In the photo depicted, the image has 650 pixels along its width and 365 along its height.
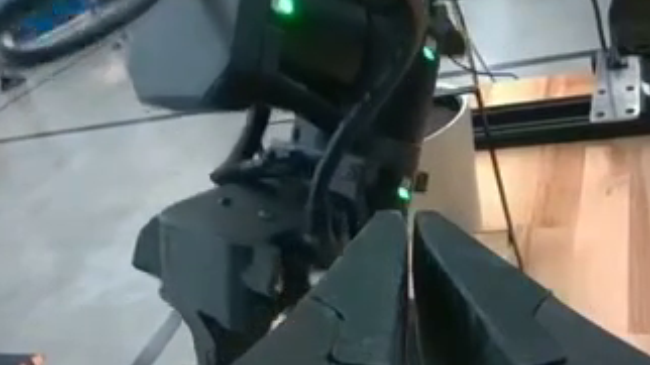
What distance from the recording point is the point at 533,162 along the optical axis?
0.715m

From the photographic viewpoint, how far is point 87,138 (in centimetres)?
426.3

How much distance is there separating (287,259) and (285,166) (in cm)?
5.2

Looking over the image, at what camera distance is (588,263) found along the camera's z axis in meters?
0.556

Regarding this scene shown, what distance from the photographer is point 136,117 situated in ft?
14.181

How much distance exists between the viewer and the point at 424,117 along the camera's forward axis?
27.1 cm

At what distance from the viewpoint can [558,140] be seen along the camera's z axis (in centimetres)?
73.3

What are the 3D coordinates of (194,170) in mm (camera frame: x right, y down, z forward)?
(-648, -67, 3309)

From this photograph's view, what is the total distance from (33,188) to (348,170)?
3.902 metres

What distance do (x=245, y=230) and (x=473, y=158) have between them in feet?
1.254

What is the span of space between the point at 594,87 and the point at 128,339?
1875mm

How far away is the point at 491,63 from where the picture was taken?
3084 mm

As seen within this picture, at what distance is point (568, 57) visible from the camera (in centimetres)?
286.8

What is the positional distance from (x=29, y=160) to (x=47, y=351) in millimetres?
2255

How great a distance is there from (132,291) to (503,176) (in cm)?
204.6

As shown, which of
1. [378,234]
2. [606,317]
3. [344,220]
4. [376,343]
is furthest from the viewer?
[606,317]

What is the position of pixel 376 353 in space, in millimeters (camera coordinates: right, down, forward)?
(5, 16, 63)

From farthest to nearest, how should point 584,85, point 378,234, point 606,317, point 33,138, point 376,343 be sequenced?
point 33,138, point 584,85, point 606,317, point 378,234, point 376,343

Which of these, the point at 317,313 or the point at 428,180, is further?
the point at 428,180

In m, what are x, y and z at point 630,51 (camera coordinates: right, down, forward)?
(0.309, -0.132, 0.638)

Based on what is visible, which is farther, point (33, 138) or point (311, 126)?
point (33, 138)

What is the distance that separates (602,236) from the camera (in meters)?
0.577

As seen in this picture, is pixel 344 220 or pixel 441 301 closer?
pixel 441 301
